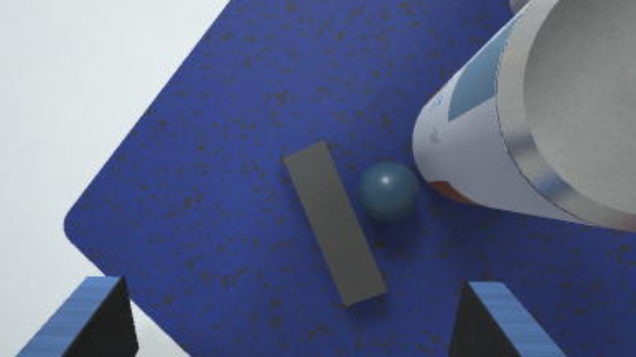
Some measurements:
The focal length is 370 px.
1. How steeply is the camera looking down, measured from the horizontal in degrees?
86
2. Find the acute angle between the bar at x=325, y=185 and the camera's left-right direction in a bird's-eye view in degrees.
67
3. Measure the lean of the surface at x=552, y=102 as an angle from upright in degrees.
90
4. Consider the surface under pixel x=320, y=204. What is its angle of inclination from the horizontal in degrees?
0
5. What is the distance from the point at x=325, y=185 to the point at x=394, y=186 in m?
0.04
